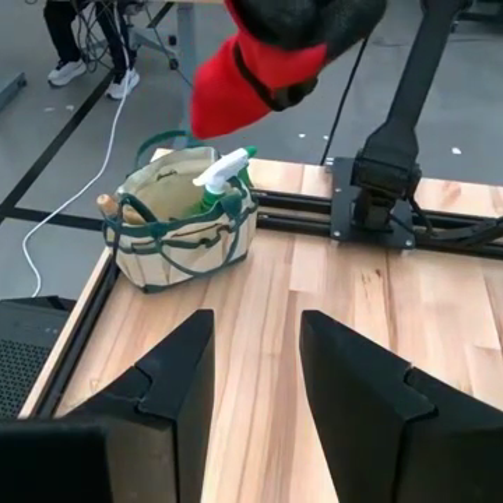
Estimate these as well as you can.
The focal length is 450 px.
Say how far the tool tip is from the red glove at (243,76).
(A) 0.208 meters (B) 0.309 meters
(A) 0.208 meters

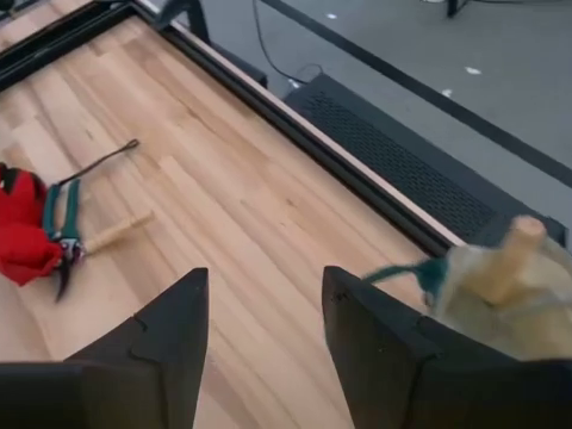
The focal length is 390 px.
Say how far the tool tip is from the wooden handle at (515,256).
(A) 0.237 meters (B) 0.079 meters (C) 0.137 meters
(A) 0.237 meters

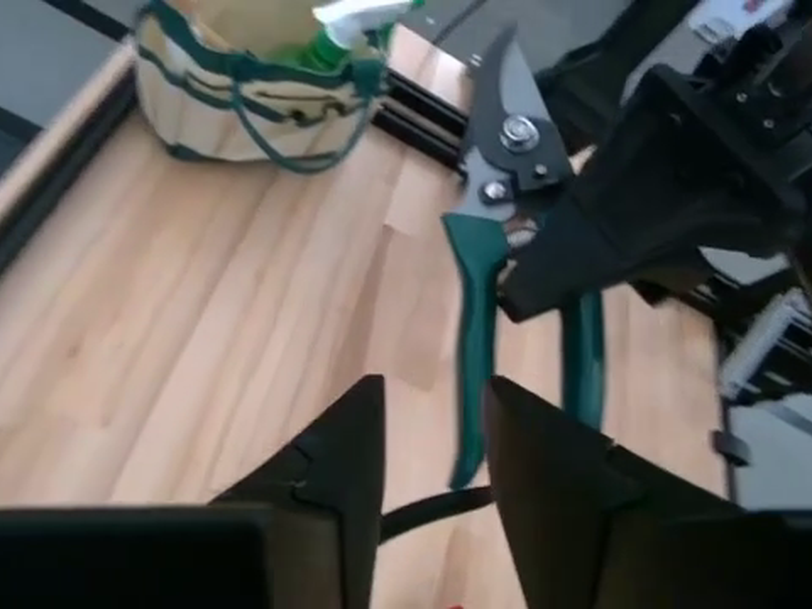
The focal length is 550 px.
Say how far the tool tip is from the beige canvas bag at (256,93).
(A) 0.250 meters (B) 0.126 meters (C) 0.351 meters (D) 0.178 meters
(C) 0.351 meters

